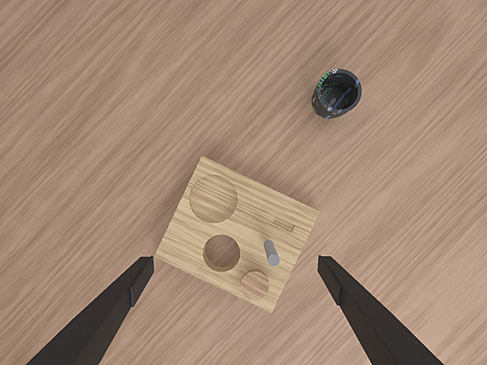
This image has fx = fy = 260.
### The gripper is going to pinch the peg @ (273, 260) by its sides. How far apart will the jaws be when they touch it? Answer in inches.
0.4

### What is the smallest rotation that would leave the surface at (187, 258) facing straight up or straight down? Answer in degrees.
0

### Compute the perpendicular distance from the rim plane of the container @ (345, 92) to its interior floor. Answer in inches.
1.1

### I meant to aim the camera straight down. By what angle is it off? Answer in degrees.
1

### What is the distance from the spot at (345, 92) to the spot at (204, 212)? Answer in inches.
7.6

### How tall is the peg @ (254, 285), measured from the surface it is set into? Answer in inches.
0.3

